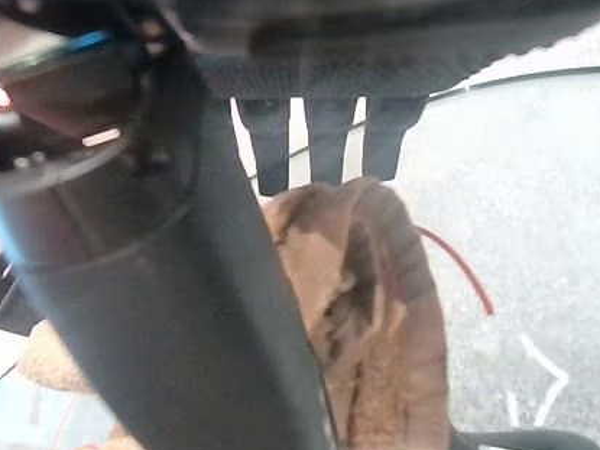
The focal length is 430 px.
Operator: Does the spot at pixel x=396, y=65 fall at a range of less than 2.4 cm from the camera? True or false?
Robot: False
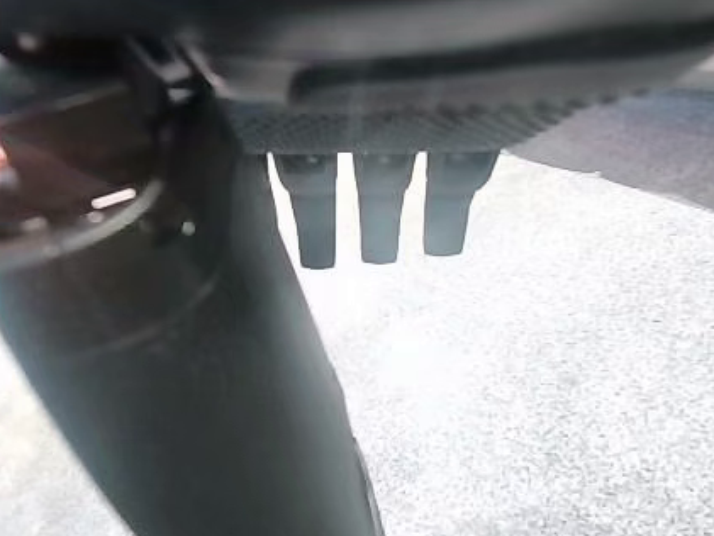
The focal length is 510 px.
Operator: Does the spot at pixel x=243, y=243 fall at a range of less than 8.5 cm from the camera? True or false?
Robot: True
